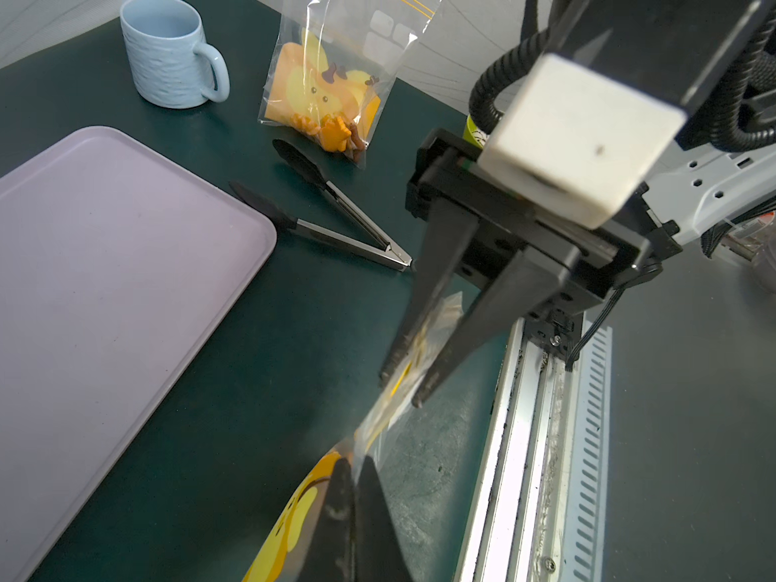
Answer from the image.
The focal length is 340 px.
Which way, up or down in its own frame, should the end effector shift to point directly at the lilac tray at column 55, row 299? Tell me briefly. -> Go down.
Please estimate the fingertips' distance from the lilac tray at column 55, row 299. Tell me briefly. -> Roughly 14.0 inches.
